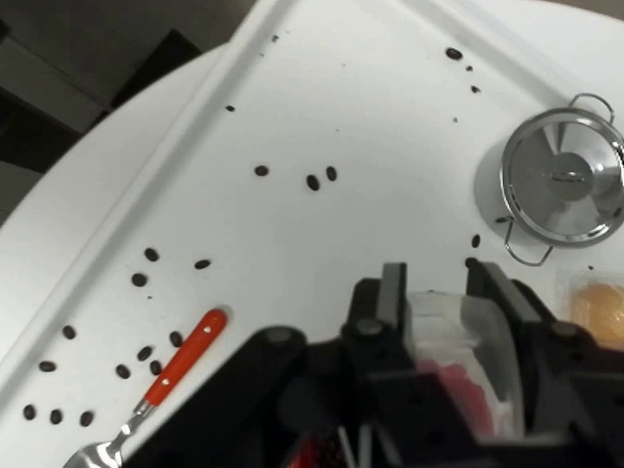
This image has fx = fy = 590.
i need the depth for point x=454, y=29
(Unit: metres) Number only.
0.473
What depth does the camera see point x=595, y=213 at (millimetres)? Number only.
417
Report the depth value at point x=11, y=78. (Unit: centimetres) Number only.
121.4
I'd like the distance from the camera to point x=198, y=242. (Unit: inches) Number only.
18.4
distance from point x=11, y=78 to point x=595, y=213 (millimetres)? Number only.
1177
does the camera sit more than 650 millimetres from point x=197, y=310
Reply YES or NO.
NO
